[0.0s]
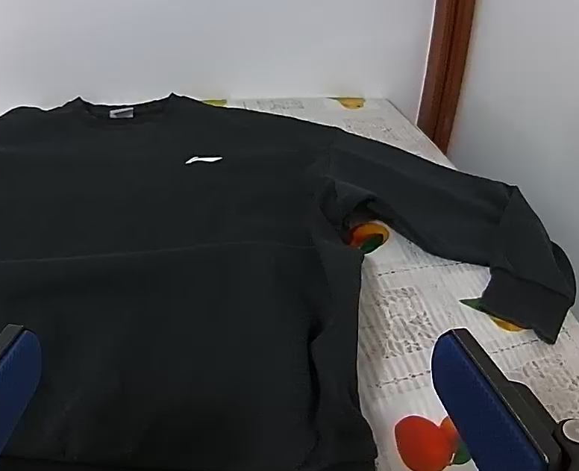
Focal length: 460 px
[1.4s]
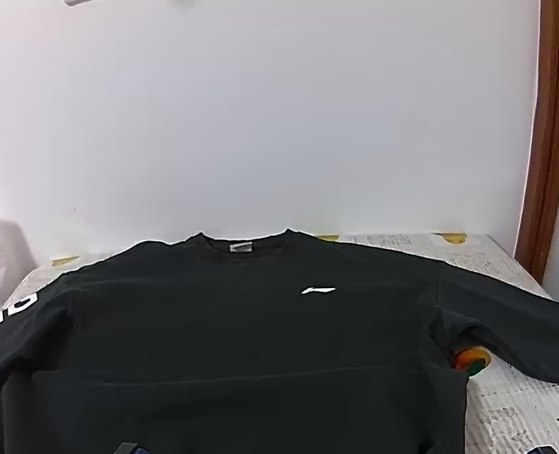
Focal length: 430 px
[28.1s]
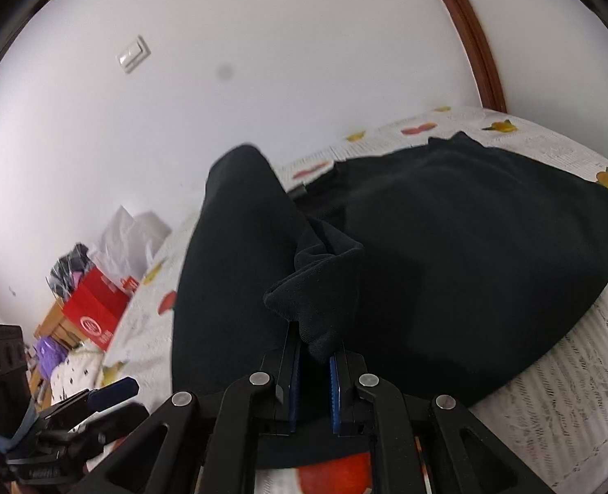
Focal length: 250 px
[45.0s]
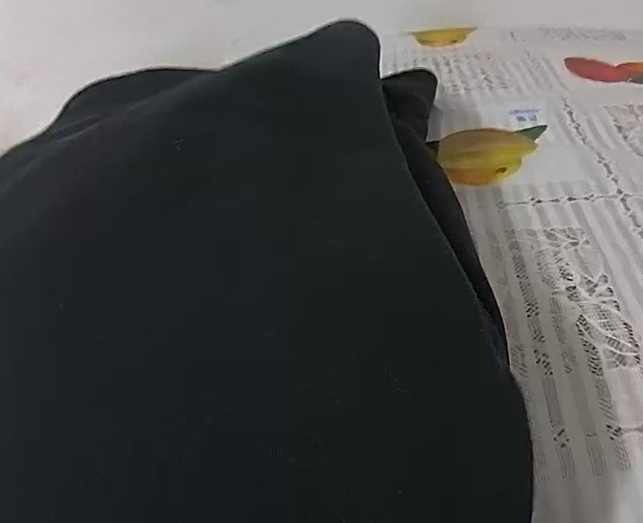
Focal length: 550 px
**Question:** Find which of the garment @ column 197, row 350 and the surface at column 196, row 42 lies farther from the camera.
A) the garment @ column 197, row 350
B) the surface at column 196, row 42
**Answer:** B

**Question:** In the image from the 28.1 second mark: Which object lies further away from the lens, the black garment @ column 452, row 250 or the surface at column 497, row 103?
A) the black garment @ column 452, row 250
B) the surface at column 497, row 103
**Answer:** B

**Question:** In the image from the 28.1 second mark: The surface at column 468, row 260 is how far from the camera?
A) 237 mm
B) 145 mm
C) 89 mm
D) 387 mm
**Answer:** B

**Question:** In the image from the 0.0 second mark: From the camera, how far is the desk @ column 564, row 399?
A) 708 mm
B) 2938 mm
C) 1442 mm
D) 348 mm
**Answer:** D

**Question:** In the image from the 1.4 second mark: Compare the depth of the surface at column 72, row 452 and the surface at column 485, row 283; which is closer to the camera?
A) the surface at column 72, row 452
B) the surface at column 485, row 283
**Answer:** A

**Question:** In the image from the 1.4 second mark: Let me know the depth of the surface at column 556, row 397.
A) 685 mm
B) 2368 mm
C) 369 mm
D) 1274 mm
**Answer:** C

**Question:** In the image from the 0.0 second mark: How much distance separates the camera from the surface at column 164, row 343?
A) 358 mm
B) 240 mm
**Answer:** A

